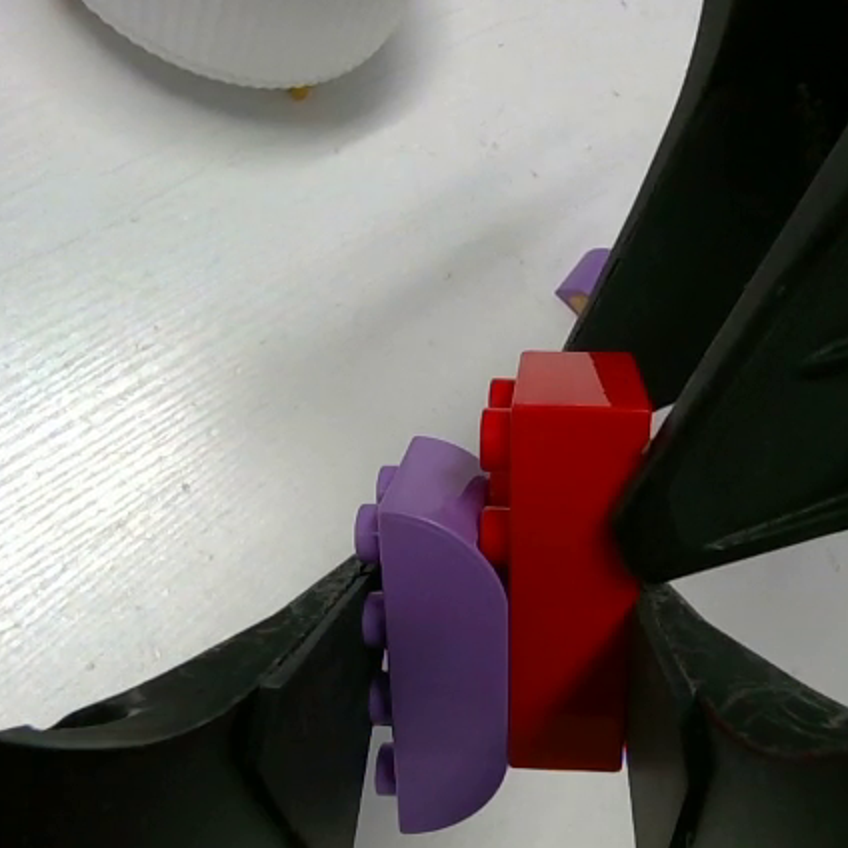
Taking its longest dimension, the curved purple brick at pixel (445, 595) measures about 7cm.
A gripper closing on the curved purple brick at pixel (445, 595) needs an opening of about 2cm.
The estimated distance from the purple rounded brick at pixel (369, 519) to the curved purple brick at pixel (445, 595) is 2cm.
